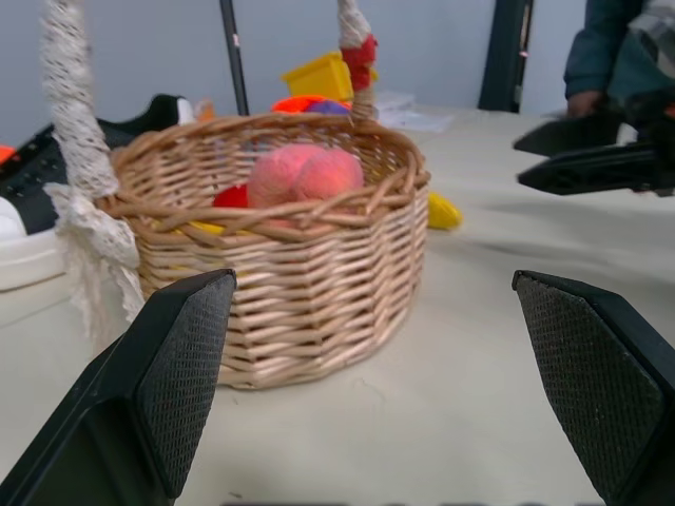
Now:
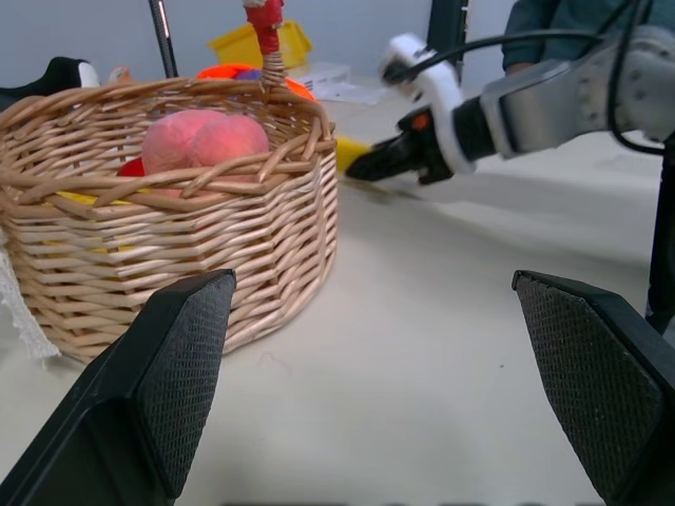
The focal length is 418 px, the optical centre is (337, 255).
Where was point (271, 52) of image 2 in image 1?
[362, 88]
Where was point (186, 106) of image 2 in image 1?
[276, 139]
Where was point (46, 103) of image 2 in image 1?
[161, 138]
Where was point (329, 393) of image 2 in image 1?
[425, 424]
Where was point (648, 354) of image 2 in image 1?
on the gripper
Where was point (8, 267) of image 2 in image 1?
[138, 287]
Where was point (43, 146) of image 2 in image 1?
[154, 175]
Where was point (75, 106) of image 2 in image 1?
[180, 140]
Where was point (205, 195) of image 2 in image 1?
[318, 227]
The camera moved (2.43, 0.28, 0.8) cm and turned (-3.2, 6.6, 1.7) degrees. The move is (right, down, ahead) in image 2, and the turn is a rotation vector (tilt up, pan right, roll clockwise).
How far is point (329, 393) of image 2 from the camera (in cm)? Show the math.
In image 1: (425, 424)
Lens distortion: small
Corrected for the turn = (425, 424) rotated by (3.2, -6.6, -1.7) degrees = (379, 393)
Disparity in x = 379 - 329 = 50 px
Pixels from centre = 379 - 337 = 42 px
Depth = (focal length * move right - pixels from centre * move ahead) / disparity = (418 * 2.43 - 42 * 0.8) / 50 = (1015.74 - 33.6) / 50 = 982.14 / 50 = 19.6 cm
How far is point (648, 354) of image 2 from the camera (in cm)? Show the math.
In image 1: it moves with the camera, so can't triangulate
Estimated depth ≈ 6.2 cm
